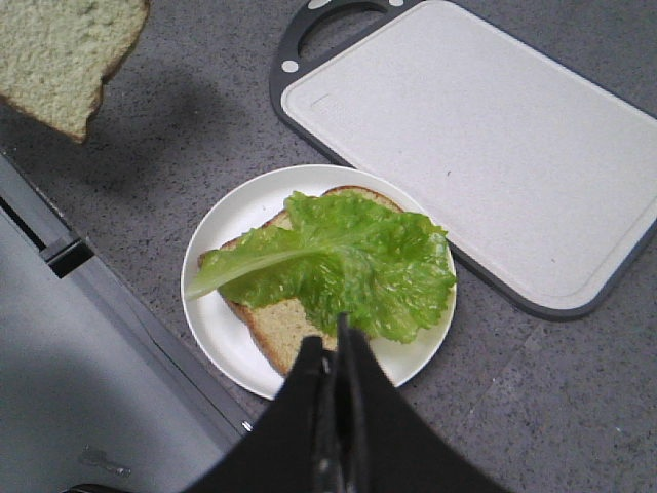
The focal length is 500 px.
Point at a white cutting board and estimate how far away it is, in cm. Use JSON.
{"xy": [524, 158], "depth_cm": 42.5}
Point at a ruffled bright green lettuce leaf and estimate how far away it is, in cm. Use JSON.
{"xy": [368, 261], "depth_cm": 31.6}
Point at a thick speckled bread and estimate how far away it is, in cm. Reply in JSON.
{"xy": [63, 46], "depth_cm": 31.5}
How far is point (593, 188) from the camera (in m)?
0.41
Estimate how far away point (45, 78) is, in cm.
31.7
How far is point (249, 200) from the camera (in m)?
0.38
